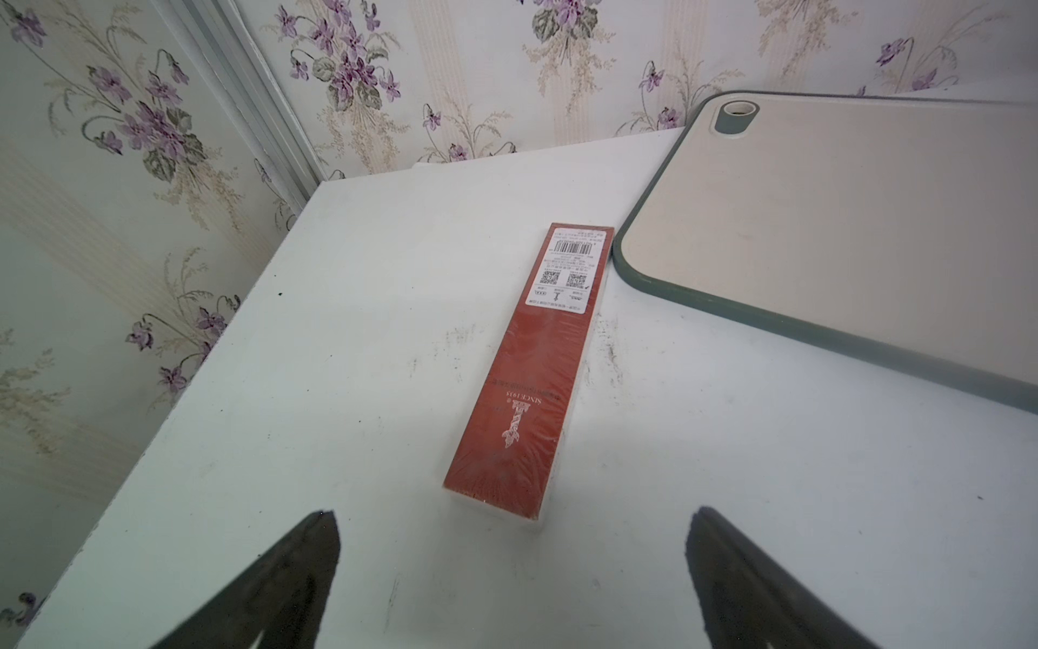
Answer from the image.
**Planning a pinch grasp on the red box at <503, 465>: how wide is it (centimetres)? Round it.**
About 5 cm.

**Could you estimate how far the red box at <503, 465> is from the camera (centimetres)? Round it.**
About 18 cm.

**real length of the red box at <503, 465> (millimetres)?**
About 190 mm.

